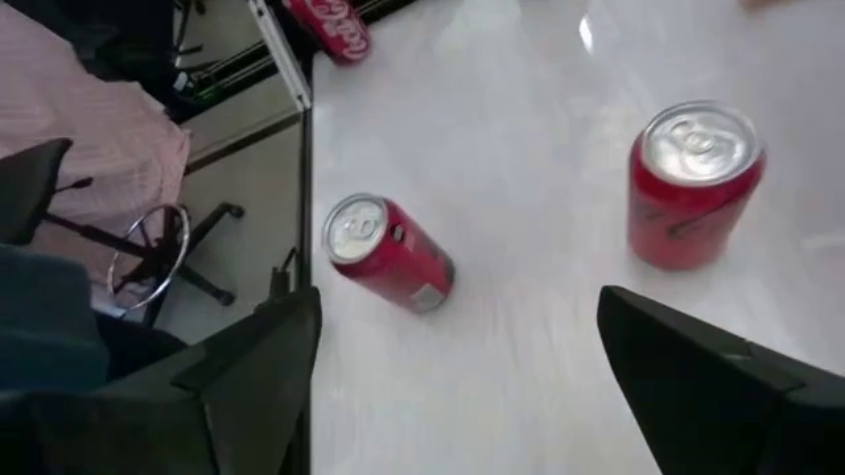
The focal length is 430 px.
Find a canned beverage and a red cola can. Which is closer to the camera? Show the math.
Canned beverage: pixel (696, 164), depth ≈ 22.1 cm
Red cola can: pixel (326, 21), depth ≈ 52.5 cm
Comparison: 22.1 < 52.5
Answer: canned beverage
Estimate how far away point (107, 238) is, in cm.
177.7
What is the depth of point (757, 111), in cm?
34.1
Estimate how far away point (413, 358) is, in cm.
38.4
